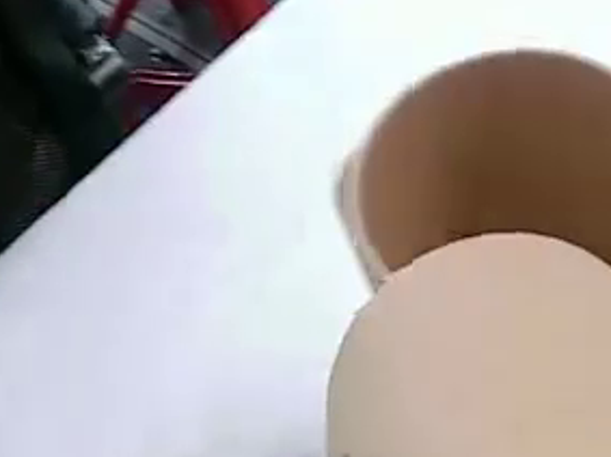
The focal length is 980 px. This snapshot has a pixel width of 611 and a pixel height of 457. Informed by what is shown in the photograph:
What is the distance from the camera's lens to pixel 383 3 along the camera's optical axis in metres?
0.458

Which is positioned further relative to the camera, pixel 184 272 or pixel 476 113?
pixel 184 272

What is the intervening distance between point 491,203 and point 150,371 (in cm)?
17.3

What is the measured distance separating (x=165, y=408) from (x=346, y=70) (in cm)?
17.0

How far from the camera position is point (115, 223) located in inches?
17.25

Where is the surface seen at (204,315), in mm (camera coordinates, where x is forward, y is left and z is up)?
(406, 42, -36)

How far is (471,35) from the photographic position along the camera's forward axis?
1.434ft

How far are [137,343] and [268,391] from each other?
0.206 ft

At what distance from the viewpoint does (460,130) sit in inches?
10.95

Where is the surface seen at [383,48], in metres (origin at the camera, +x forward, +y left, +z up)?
(0.446, -0.035, 0.081)

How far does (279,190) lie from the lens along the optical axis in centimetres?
42.5

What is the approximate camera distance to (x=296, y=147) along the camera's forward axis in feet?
1.423

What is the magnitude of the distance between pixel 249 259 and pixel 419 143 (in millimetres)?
152

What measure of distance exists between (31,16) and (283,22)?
0.145 m

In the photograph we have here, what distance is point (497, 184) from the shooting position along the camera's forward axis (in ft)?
0.949

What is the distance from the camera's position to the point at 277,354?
0.389m

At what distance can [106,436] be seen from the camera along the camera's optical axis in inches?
15.42

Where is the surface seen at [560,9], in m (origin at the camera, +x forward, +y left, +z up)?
(0.431, -0.111, 0.095)

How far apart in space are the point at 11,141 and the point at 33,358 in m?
0.177

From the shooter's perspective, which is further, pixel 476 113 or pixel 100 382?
pixel 100 382
